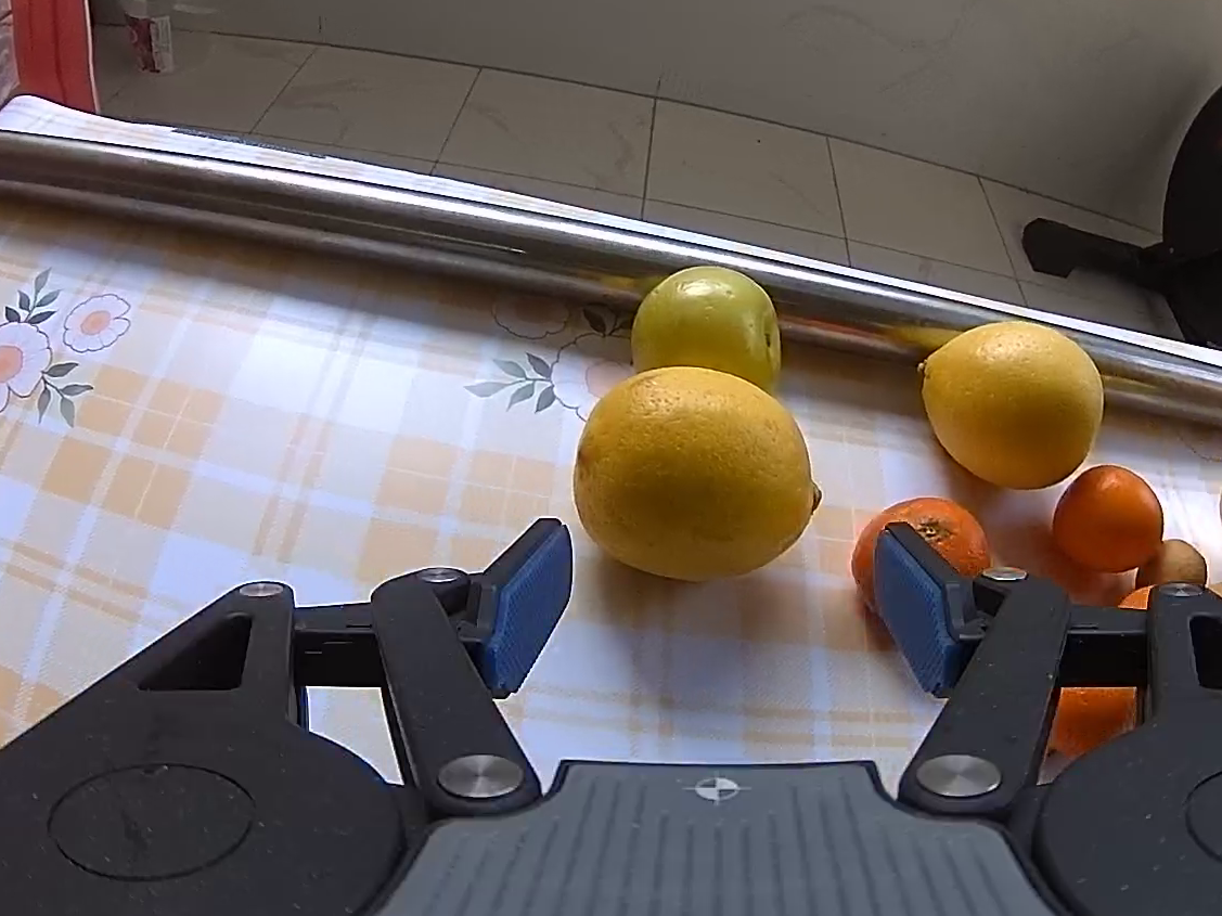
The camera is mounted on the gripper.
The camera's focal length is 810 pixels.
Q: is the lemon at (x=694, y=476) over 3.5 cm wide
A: yes
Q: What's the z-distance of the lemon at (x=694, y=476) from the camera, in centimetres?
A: The depth is 18.6 cm.
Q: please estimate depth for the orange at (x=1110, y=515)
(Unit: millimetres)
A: It's 240 mm away.
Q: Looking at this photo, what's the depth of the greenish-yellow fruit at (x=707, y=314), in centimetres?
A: Depth: 23.2 cm.
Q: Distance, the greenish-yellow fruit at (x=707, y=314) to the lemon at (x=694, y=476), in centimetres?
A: About 6.0 cm.
